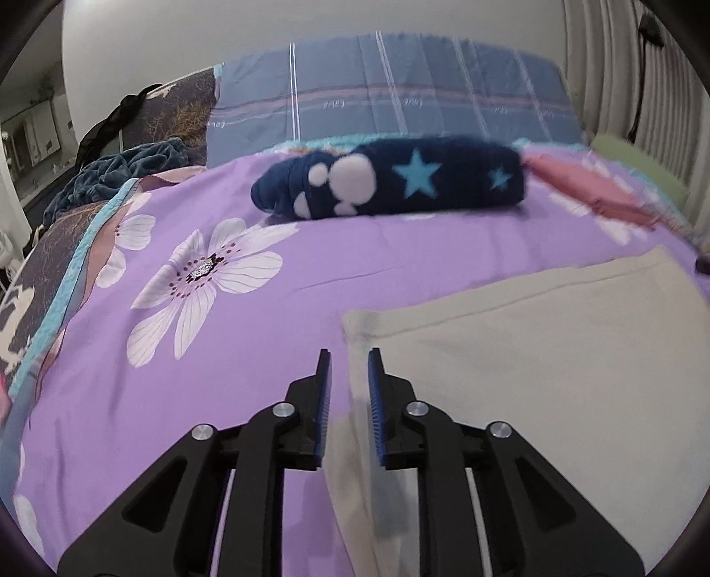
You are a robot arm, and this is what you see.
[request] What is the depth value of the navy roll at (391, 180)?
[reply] 0.297 m
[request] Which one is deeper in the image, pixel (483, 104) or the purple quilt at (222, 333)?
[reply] pixel (483, 104)
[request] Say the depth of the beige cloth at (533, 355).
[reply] 0.145 m
